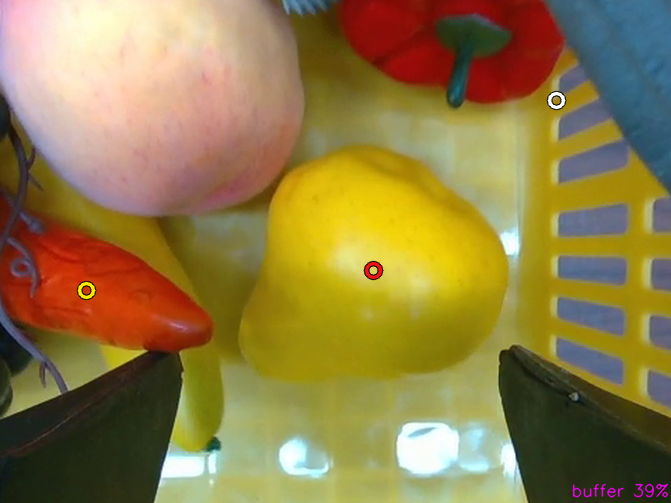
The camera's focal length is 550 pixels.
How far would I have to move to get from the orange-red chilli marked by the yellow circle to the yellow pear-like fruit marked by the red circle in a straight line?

About 7 cm

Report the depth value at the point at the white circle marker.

About 19 cm

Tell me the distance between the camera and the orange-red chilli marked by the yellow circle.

About 13 cm

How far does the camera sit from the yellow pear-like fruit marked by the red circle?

About 14 cm

